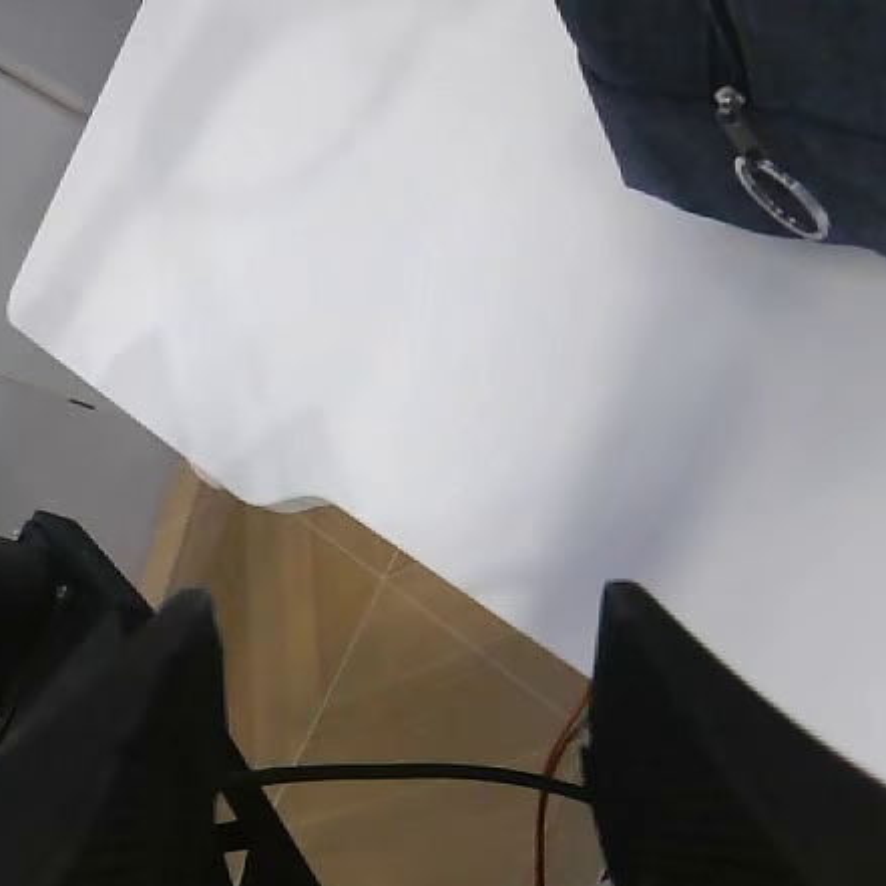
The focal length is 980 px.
Prompt: Give me the fingertip distance to the bag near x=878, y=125. Round it.
Response: I'd put it at 16 centimeters.

